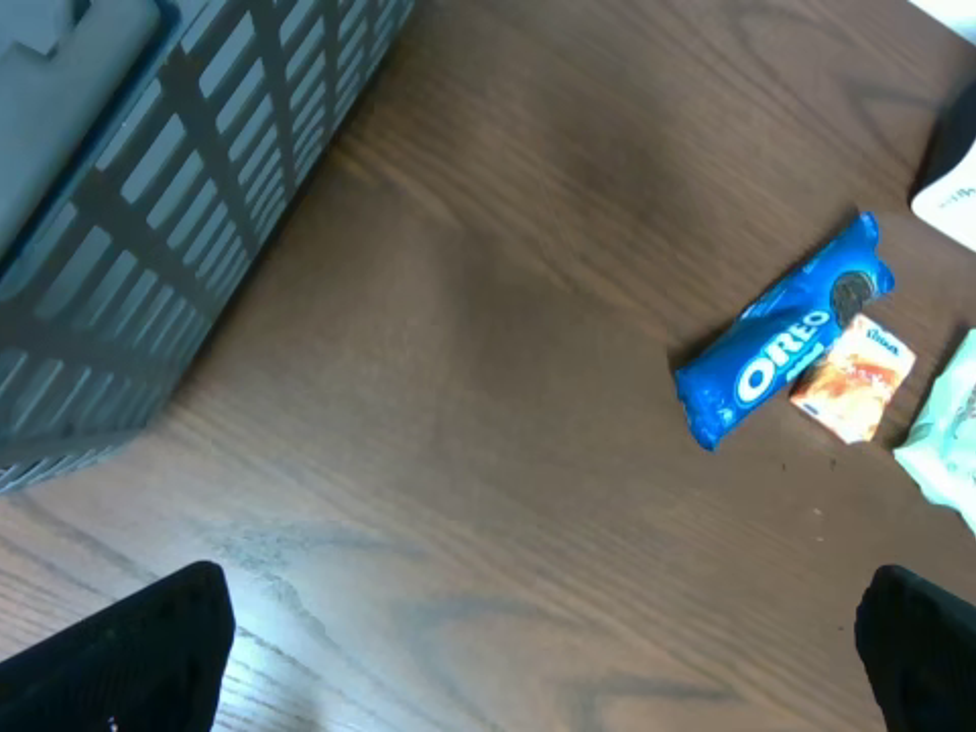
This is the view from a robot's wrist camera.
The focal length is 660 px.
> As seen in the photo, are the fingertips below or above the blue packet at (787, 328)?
Below.
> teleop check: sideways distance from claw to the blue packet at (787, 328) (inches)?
6.1in right.
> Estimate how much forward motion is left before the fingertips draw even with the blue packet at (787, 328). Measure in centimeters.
31.1cm.
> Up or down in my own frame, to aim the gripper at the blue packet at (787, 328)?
Down.
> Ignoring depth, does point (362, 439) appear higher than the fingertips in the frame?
Yes.
